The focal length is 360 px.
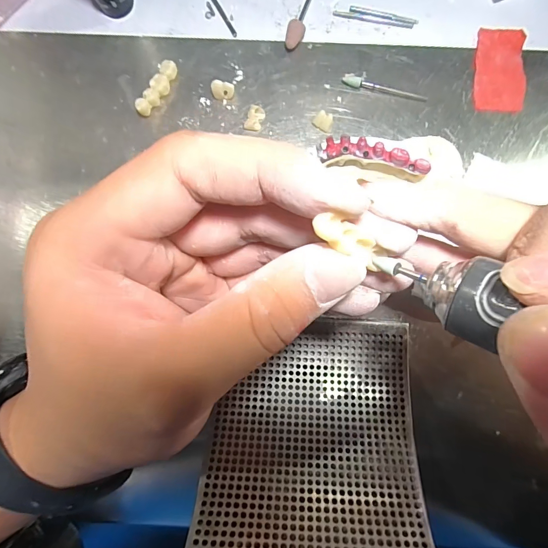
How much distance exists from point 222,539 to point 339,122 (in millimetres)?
206

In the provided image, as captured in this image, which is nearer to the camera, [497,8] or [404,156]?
[404,156]

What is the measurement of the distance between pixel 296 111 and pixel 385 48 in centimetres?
6.0

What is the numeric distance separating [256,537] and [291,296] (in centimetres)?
11.2

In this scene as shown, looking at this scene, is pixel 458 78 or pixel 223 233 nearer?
pixel 223 233

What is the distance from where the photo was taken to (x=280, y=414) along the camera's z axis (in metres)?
0.174

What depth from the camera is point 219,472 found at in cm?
16.0

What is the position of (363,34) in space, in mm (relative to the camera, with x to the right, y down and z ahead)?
(49, -131, 198)

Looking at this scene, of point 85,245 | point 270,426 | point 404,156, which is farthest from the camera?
point 270,426

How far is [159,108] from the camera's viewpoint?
0.672ft

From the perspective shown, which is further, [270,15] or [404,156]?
[270,15]

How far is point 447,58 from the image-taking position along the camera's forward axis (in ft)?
0.638

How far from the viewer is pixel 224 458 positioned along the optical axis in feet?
0.537

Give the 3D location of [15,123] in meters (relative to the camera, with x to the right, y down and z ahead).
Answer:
(-0.142, -0.083, 0.205)

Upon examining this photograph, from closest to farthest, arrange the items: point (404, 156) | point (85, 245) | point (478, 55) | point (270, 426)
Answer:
point (85, 245)
point (404, 156)
point (270, 426)
point (478, 55)

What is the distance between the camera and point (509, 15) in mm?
193

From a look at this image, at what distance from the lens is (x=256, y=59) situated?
20.1 centimetres

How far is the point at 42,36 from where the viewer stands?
20.9cm

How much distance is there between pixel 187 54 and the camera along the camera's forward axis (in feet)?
0.671

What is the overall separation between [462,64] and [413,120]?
0.133 ft

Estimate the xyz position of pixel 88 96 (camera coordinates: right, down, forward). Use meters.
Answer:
(-0.102, -0.097, 0.203)

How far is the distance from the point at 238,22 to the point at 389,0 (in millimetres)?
84

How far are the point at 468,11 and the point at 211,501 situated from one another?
0.918ft
